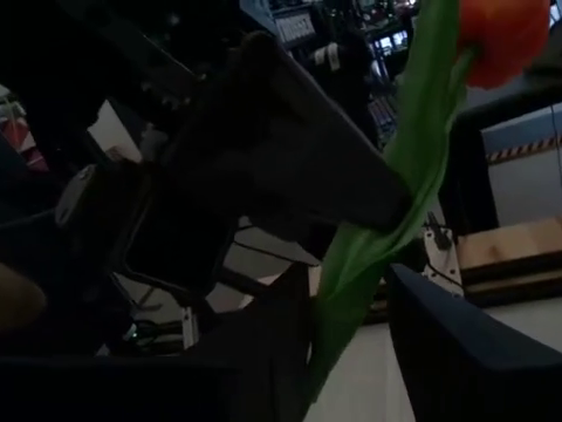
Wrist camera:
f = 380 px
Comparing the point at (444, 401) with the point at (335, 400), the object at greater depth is the point at (335, 400).
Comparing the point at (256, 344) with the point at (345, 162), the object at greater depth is the point at (345, 162).
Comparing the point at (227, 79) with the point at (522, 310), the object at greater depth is the point at (522, 310).
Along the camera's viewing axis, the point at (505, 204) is 194.5 cm out.
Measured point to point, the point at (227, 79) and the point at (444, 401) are 9.8 cm apart.
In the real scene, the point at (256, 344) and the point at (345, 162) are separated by 5.3 cm, point to point.
